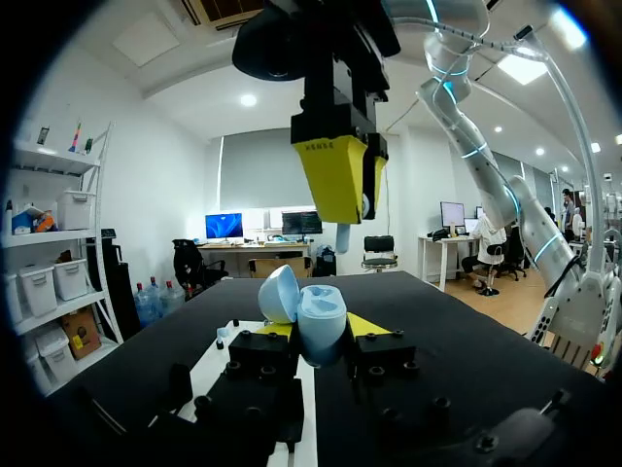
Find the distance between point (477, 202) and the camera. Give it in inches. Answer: I'd estimate 105 in.
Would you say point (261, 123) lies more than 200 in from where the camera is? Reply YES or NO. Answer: NO
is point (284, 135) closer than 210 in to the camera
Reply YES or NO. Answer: YES
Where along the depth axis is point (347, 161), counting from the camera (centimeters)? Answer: Its depth is about 7 cm.
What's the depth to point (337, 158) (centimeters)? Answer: Depth: 7 cm.
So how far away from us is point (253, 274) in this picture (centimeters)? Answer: Point (253, 274) sits about 149 cm away.
